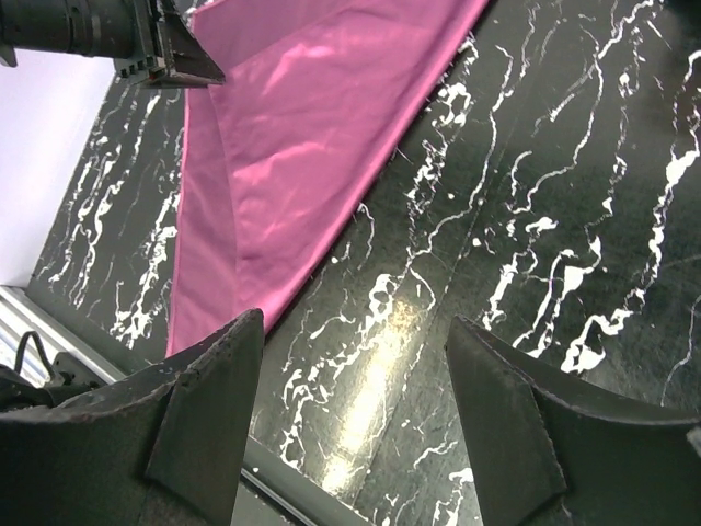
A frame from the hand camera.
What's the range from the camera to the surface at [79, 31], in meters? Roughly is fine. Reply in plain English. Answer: The z-distance from the camera to the surface at [79, 31] is 0.37 m.
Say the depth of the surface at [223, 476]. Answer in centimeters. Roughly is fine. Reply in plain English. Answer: The distance from the camera to the surface at [223, 476] is 11 cm.
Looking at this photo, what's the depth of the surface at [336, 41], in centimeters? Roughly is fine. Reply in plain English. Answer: Seen from the camera, the surface at [336, 41] lies at a depth of 47 cm.
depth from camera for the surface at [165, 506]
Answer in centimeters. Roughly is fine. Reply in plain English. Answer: Along the camera's viewing axis, the surface at [165, 506] is 8 cm out.
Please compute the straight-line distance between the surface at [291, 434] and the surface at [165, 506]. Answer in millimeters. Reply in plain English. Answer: Going straight from the surface at [291, 434] to the surface at [165, 506] covers 353 mm.
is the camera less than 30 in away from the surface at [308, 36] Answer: Yes
